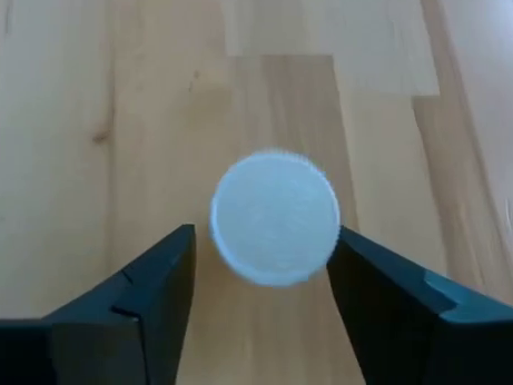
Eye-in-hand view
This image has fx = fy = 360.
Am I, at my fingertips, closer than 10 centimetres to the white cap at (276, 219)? Yes.
